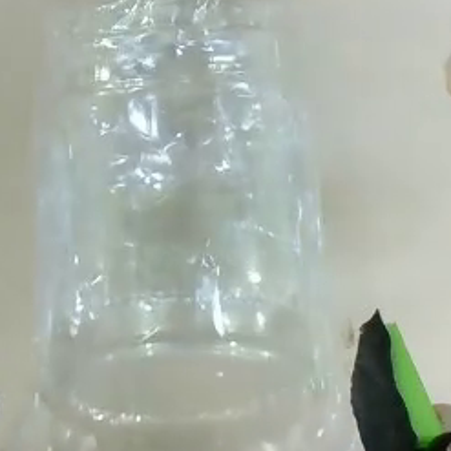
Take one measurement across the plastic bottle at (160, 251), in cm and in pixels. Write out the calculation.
Physical size ~ 8.7 cm
Edges: (39, 260), (321, 241)
Size in pixels = sqrt((321 - 39)**2 + (260 - 241)**2) = 283 px
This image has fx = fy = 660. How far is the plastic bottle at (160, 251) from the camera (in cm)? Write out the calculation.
Depth = focal length * physical size / size in pixels = 660 * 8.7 / 283 = 20.3 cm
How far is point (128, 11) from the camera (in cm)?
17.7
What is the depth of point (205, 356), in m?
0.203
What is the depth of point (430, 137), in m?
0.185
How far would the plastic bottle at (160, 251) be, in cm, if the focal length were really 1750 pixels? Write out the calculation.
Depth = focal length * physical size / size in pixels = 1750 * 8.7 / 283 = 53.8 cm
